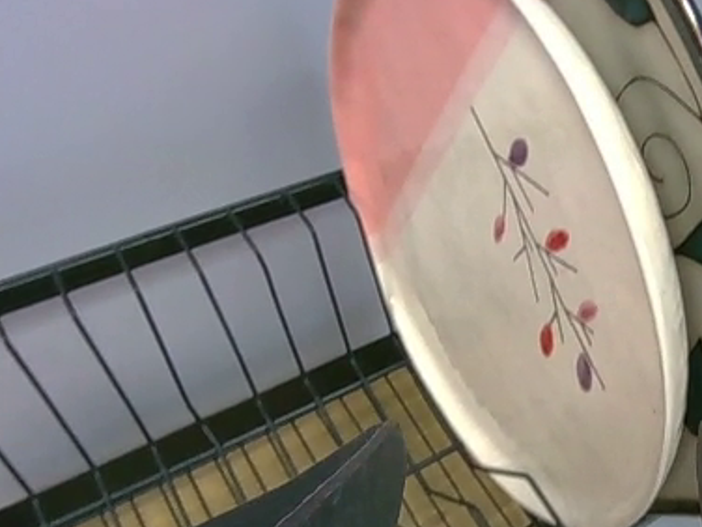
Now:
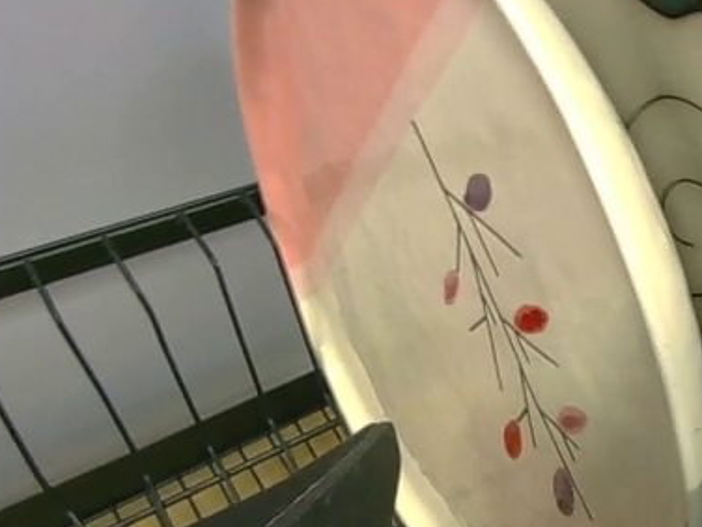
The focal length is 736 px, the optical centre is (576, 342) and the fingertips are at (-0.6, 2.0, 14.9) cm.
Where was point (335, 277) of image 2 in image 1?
[405, 238]
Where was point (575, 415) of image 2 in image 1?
[590, 307]
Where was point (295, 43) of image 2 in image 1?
[380, 53]
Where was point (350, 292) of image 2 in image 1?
[418, 248]
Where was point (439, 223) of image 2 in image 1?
[490, 179]
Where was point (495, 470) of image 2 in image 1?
[534, 368]
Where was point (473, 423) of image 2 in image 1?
[516, 334]
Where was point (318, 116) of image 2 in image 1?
[397, 108]
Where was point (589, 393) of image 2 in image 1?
[598, 288]
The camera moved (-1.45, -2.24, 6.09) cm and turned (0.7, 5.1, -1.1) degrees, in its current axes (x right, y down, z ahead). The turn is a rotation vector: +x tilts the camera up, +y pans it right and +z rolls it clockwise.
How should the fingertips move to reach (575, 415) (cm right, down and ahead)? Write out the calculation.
In image 1: (590, 307)
Lens distortion: small
Without the rotation = (590, 307) rotated by (-0.7, -5.1, 1.1) degrees = (525, 316)
Parallax in y = 316 − 415 = -99 px
Pixels from centre = 316 − 342 = -26 px
Depth = (focal length × move down − pixels from centre × move ahead) ÷ parallax = (736 × (-2.24) − (-26) × 6.09) ÷ (-99) = (-1648.64 − (-158.34)) ÷ (-99) = -1490.3 ÷ (-99) = 15.1 cm
Right of the camera = (x − centre x) × depth ÷ focal length = (575 − 576) × 15.1 ÷ 736 = 0.0 cm
Down from the camera = (y − centre y) × depth ÷ focal length = (415 − 342) × 15.1 ÷ 736 = 1.5 cm
From the fingertips = (right, down, depth) − fingertips = (0.0, 1.5, 15.1) − (-0.6, 2.0, 14.9) = (0.6, -0.5, 0.2) cm
Is that point where the fingertips would close? yes
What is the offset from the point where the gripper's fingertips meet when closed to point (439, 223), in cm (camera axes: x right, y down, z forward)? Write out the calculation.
In image 1: (490, 179)
Lens distortion: small
Without the rotation = (490, 179) rotated by (-0.7, -5.1, 1.1) degrees = (426, 184)
Parallax in y = 184 − 223 = -39 px
Pixels from centre = 184 − 342 = -158 px
Depth = (focal length × move down − pixels from centre × move ahead) ÷ parallax = (736 × (-2.24) − (-158) × 6.09) ÷ (-39) = (-1648.64 − (-962.22)) ÷ (-39) = -686.42 ÷ (-39) = 17.6 cm
Right of the camera = (x − centre x) × depth ÷ focal length = (439 − 576) × 17.6 ÷ 736 = -3.3 cm
Down from the camera = (y − centre y) × depth ÷ focal length = (223 − 342) × 17.6 ÷ 736 = -2.8 cm
From the fingertips = (right, down, depth) − fingertips = (-3.3, -2.8, 17.6) − (-0.6, 2.0, 14.9) = (-2.7, -4.8, 2.7) cm
Is that point where the fingertips would close? no
